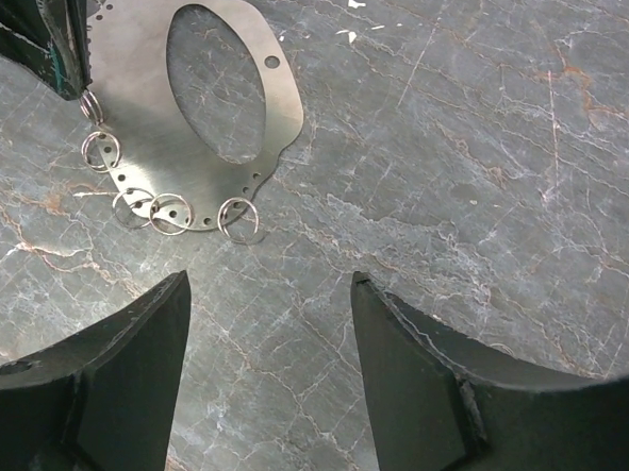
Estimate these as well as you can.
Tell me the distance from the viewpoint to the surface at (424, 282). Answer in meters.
0.238 meters
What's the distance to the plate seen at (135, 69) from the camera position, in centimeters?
26.5 centimeters
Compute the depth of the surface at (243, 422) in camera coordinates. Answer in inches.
8.4 inches
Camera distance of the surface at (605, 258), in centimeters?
24.7 centimeters
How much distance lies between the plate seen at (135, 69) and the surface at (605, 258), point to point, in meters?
0.278 meters
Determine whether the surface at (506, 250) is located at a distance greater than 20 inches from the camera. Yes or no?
No
